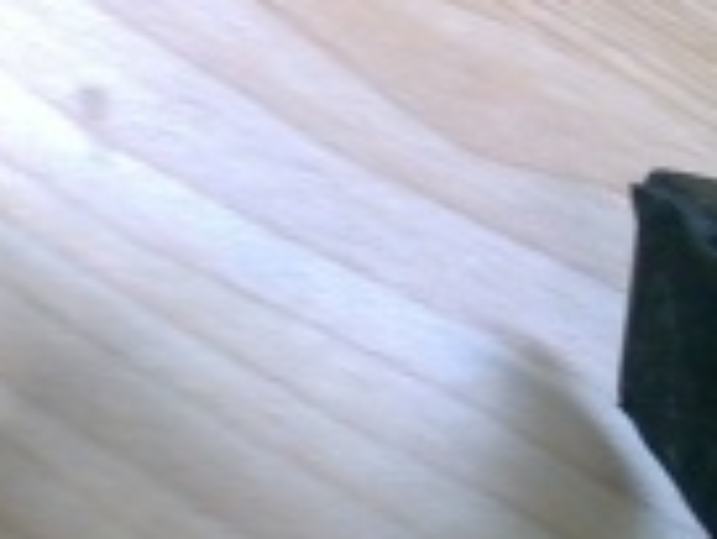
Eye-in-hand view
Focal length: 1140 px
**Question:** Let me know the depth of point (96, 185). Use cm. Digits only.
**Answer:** 12.0

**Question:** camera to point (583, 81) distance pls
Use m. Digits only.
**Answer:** 0.135

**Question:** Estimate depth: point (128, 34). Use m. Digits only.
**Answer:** 0.128

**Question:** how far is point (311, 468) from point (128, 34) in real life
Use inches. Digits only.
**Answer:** 2.1

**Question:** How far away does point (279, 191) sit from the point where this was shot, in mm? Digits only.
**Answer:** 124

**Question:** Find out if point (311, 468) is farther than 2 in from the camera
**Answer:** yep

